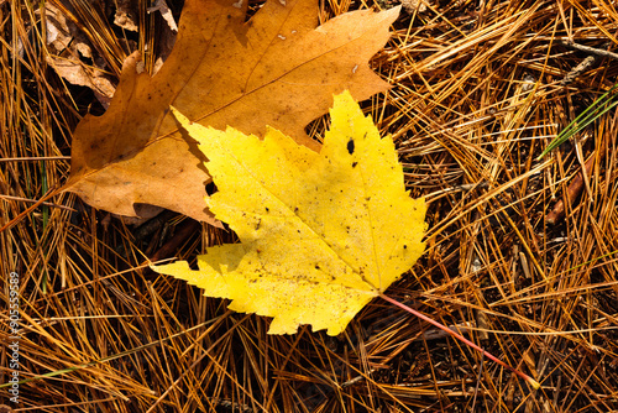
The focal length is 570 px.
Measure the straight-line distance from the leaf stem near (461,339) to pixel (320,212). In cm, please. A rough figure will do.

around 7 cm

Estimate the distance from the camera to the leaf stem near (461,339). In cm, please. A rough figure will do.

around 20 cm

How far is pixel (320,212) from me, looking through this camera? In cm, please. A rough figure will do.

around 19 cm

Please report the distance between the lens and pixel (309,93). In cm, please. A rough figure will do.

around 20 cm

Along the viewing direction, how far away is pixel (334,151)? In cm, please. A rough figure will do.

around 18 cm

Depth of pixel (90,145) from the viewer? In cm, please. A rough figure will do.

around 20 cm

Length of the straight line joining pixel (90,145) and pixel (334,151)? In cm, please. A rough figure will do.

around 9 cm

